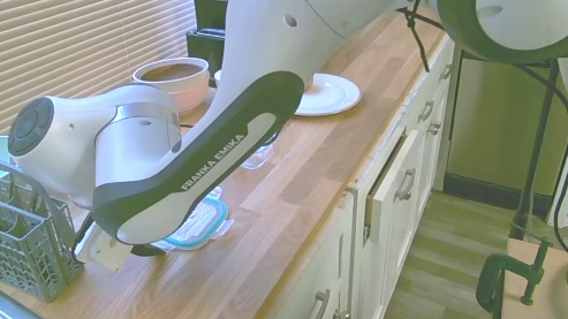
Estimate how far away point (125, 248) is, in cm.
63.5
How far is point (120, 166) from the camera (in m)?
0.449
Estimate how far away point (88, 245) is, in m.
0.584
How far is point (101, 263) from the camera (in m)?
0.603
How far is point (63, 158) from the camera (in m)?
0.480
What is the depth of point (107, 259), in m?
0.611
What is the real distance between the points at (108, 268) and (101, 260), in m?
0.023
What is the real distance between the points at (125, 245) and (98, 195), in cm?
21.5
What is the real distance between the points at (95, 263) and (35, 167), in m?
0.185
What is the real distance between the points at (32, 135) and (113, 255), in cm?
23.4
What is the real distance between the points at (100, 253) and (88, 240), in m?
0.026
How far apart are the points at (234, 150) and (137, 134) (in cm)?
11.9
